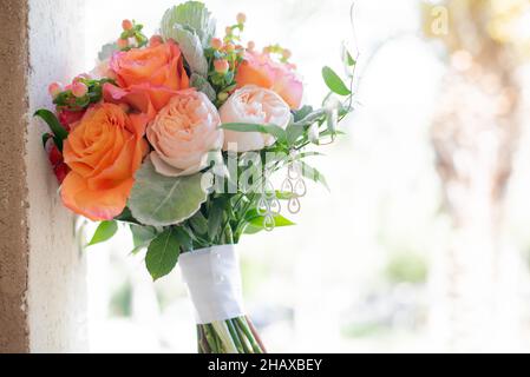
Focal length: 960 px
* **the orange rose located at [103, 161] measured width:** 9 cm
* **width of the cream garden rose located at [184, 134] in scene:** 8 cm
* **the orange rose located at [103, 161] long side:** 13 cm
* **measured distance the cream garden rose located at [184, 134] to the white satin ribbon wrap located at [214, 283]:** 20 cm
* **the white satin ribbon wrap width:** 7 cm
* **the green leaf located at [164, 197] z-depth:** 109 cm
